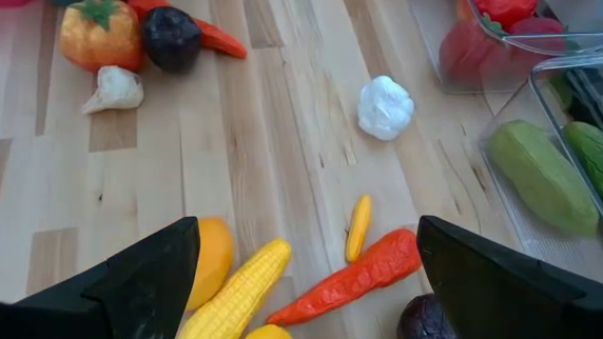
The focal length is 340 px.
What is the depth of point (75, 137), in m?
0.340
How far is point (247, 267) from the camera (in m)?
0.274
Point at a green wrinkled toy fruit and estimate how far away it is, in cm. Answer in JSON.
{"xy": [548, 182], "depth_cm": 31.2}
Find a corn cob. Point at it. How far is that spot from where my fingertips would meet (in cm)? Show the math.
Where the fingertips would meet: at (310, 233), depth ≈ 10.9 cm
Corn cob: at (215, 325), depth ≈ 24.8 cm
Forward = object depth - fingertip depth = 24.8 - 10.9 = 13.9 cm
Right of the fingertips ≈ -5.5 cm
Down from the fingertips ≈ 9.1 cm
Distance = √(forward² + right² + down²) = √(13.9² + (-5.5)² + 9.1²) = 17.5 cm
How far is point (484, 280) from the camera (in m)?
0.077
